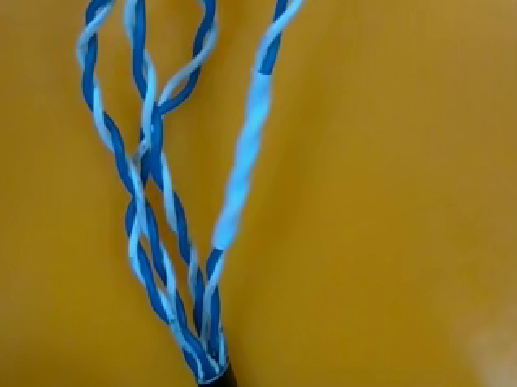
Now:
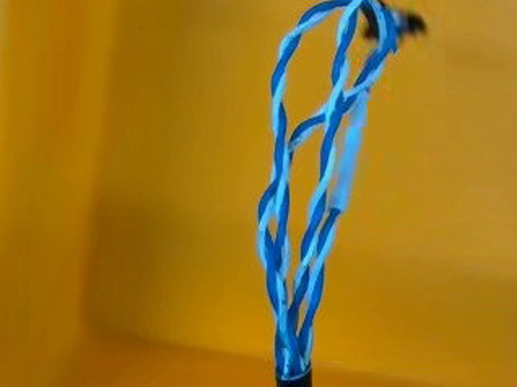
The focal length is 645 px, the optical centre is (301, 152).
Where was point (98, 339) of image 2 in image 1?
out of view
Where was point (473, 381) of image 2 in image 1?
out of view
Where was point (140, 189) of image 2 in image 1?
out of view
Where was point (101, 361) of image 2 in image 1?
out of view
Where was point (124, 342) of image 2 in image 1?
out of view
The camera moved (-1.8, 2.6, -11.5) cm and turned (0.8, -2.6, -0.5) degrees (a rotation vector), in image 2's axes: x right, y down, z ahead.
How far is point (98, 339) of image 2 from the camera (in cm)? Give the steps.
Same point in image 1: out of view, so can't triangulate
Estimated depth ≈ 22.7 cm
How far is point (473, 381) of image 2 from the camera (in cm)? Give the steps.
Same point in image 1: out of view, so can't triangulate
Estimated depth ≈ 23.1 cm
